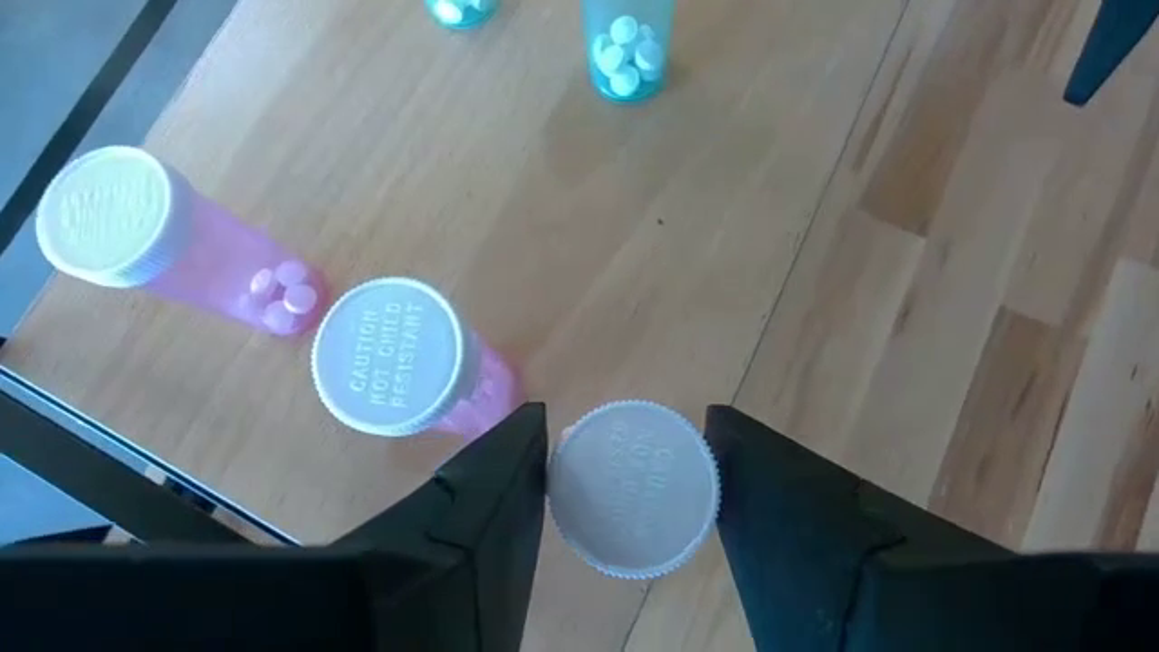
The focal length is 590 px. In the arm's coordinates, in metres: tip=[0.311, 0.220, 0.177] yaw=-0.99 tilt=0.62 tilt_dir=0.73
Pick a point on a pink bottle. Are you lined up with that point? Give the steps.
Pink bottle: at (631, 488)
Spot straight below the gripper: (637, 433)
Gap right in the image ≈ -0.002 m
Gap up in the image ≈ -0.010 m
Image right, in the arm's axes = (cos(yaw), sin(yaw)) = (cos(-0.99), sin(-0.99)) = (0.549, -0.836)
Image up, in the arm's axes = (-sin(yaw), cos(yaw)) = (0.836, 0.549)
Move = gap right × image right + gap up × image up = -0.002 × (0.549, -0.836) + (-0.010) × (0.836, 0.549) = (-0.009, -0.004) m
Goal = tip + move = (0.311, 0.220) + (-0.009, -0.004) = (0.302, 0.216) m
Distance to move = √((-0.009)² + (-0.004)²) = 0.010 m
Lined up (within 0.02 m)? 0.010 < 0.02, so yes
